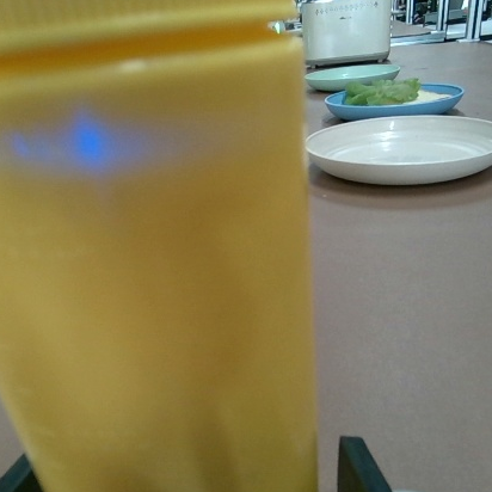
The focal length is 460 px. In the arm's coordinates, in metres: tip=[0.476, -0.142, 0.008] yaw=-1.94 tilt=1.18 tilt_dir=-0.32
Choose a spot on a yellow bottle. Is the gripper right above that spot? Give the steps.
Yellow bottle: pixel (94, 145)
Spot straight below the gripper: (212, 470)
Gap right in the picture ≈ 0.004 m
Gap up in the picture ≈ -0.048 m (measured parallel to the ground, though from here the point appears above the landing spot)
Picture right, in the arm's axes = (cos(yaw), sin(yaw)) = (cos(-1.94), sin(-1.94)) = (-0.361, -0.933)
Picture up, in the arm's axes = (-sin(yaw), cos(yaw)) = (0.933, -0.361)
Move = gap right * picture right + gap up * picture up = 0.004 * (-0.361, -0.933) + (-0.048) * (0.933, -0.361) = (-0.046, 0.014) m
Goal = tip + move = (0.476, -0.142) + (-0.046, 0.014) = (0.430, -0.128) m
Distance to move = sqrt((-0.046)^2 + 0.014^2) = 0.048 m
Lined up (within 0.02 m)? 0.048 >= 0.02, so no
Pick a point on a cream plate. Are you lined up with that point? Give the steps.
Cream plate: pixel (423, 149)
Spot straight below the gripper: (212, 470)
Gap right in the picture ≈ 0.213 m
Gap up in the picture ≈ 0.370 m
Picture right, in the arm's axes = (cos(yaw), sin(yaw)) = (cos(-1.94), sin(-1.94)) = (-0.361, -0.933)
Picture up, in the arm's axes = (-sin(yaw), cos(yaw)) = (0.933, -0.361)
Move = gap right * picture right + gap up * picture up = 0.213 * (-0.361, -0.933) + 0.370 * (0.933, -0.361) = (0.268, -0.332) m
Goal = tip + move = (0.476, -0.142) + (0.268, -0.332) = (0.744, -0.474) m
Distance to move = sqrt(0.268^2 + (-0.332)^2) = 0.427 m
Lined up (within 0.02 m)? 0.427 >= 0.02, so no
